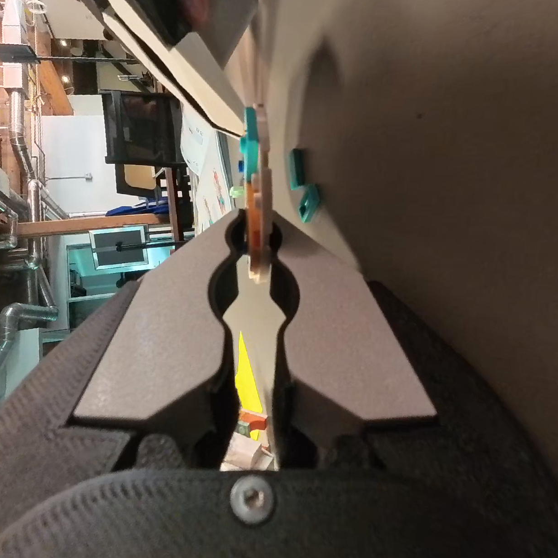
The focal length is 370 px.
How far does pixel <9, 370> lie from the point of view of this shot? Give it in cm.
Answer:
Roughly 442.8 cm.
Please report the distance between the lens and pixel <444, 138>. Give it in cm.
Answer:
About 7.6 cm from the camera.
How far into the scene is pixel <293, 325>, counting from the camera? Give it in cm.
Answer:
Approximately 8.4 cm.
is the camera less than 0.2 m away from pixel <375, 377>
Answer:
yep
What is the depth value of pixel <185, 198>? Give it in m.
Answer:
Looks like 2.365 m.
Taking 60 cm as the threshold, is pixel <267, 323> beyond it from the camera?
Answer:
nope
